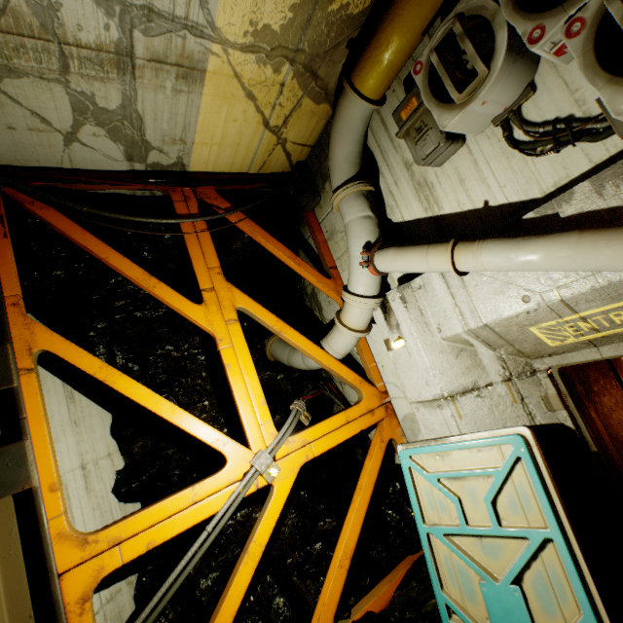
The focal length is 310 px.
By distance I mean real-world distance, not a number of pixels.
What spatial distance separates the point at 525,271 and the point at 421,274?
160 centimetres

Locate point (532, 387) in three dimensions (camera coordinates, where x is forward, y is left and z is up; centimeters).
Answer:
(366, -260, -90)

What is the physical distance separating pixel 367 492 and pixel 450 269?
3519mm

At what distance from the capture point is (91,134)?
3975 millimetres

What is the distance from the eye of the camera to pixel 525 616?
3023 mm

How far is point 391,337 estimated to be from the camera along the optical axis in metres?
4.54

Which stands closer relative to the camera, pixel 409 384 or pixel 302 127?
pixel 409 384

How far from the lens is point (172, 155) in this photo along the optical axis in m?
4.73

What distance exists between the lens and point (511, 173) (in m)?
3.23

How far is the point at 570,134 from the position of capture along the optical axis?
2.72 meters

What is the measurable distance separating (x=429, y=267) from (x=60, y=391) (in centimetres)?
536

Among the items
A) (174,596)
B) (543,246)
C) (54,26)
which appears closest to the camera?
(543,246)

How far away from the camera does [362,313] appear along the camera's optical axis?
466 centimetres

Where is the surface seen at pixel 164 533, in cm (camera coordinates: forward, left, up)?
(346, 164, -247)

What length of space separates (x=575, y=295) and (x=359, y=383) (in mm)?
3243

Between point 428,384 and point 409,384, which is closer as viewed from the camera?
point 428,384

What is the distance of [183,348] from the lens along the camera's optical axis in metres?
5.75

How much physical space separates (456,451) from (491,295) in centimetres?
190

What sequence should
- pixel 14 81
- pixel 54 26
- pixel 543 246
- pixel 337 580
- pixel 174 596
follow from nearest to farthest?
1. pixel 543 246
2. pixel 54 26
3. pixel 14 81
4. pixel 337 580
5. pixel 174 596

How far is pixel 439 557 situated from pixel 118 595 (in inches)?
167

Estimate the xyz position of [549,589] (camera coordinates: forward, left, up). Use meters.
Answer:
(2.99, -2.28, -2.67)

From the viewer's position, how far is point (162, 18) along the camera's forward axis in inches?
122
